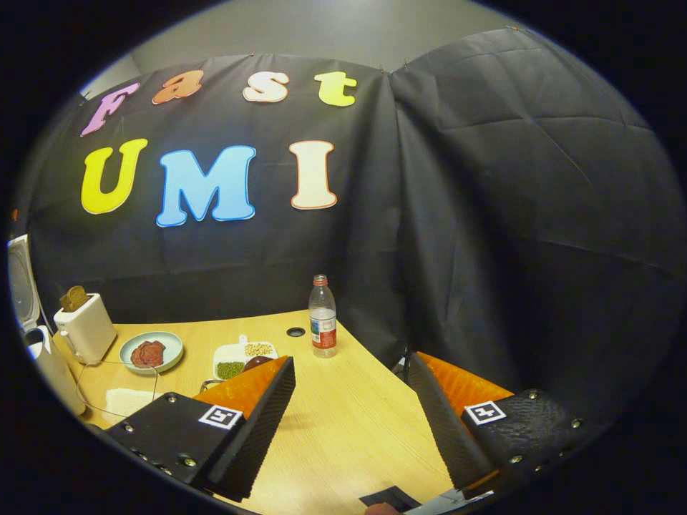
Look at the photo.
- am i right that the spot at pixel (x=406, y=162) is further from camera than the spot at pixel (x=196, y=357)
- yes
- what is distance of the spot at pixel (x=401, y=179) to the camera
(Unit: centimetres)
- 74.1cm
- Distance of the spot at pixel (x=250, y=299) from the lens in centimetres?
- 73.4cm
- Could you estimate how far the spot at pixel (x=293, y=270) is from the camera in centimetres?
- 78.6cm
